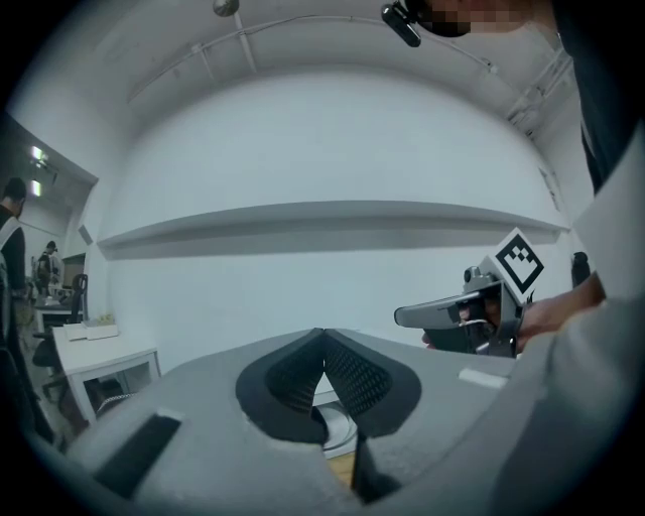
- camera to the point at (227, 336) distance pls
Use centimetres. Round it.
- It's roughly 61 centimetres from the lens.
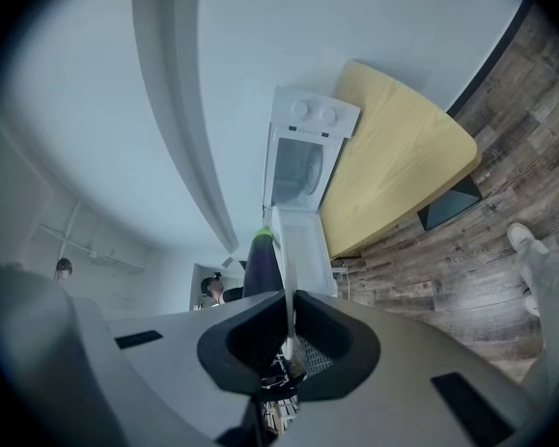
- camera to the point at (180, 295) distance pls
Use centimetres. Round it.
- It's roughly 220 centimetres from the lens.
